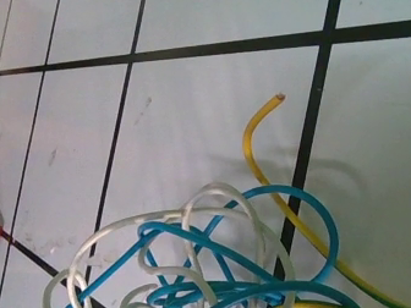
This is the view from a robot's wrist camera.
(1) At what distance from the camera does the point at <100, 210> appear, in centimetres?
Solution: The point at <100, 210> sits about 19.8 centimetres away.
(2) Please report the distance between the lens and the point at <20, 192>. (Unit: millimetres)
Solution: It's roughly 276 millimetres from the lens.
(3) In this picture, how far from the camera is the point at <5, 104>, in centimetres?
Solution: Roughly 32.8 centimetres.
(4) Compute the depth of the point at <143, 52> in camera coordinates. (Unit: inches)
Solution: Its depth is about 7.6 inches.
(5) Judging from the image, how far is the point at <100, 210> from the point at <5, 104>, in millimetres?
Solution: Best guess: 168 millimetres.
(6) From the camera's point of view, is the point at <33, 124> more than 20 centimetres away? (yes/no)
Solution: yes
